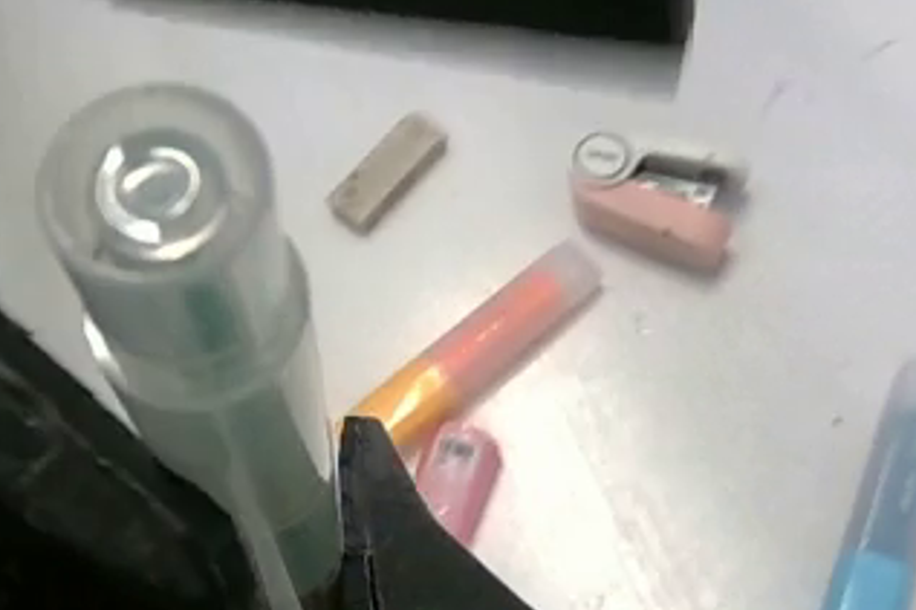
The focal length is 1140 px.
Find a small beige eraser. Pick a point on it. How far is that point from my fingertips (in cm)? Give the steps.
Where the fingertips would meet: at (304, 444), depth ~ 14.9 cm
Small beige eraser: at (411, 148), depth ~ 47.5 cm
Ahead = object depth - fingertip depth = 47.5 - 14.9 = 32.6 cm
Right of the fingertips ~ 3.2 cm
Down from the fingertips ~ -8.1 cm
Total distance = sqrt(ahead**2 + right**2 + down**2) = sqrt(32.6**2 + 3.2**2 + (-8.1)**2) = 33.7 cm
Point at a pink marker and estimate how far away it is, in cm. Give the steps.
Position in the image: (460, 464)
Opposite edges: (421, 468), (489, 493)
Span in the image = sqrt((489 - 421)**2 + (493 - 468)**2) = 72 px
Physical span ~ 2.6 cm
Distance = focal length * physical span / span in the image = 1140 * 2.6 / 72 = 41.2 cm
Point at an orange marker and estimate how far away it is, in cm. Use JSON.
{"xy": [559, 284], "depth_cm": 43.1}
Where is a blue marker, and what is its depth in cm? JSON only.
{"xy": [897, 495], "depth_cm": 36.6}
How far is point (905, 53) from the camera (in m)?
0.449
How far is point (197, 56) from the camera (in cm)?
53.9
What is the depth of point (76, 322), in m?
0.491
